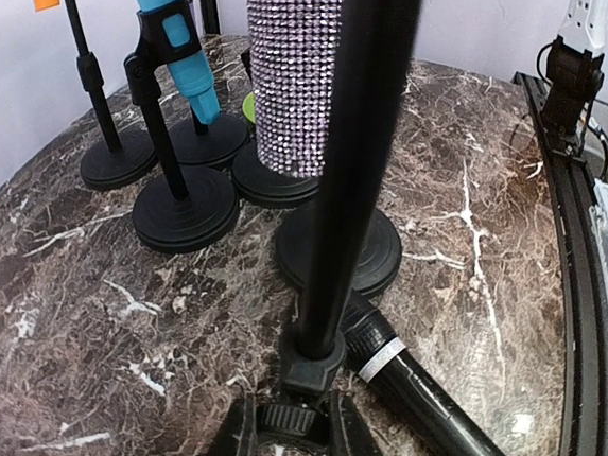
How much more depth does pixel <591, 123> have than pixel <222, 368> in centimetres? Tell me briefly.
About 21.0 cm further away.
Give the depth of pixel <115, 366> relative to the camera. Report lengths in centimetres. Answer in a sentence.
It's about 24.6 cm away.
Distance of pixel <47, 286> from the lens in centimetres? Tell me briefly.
Roughly 29.1 cm.
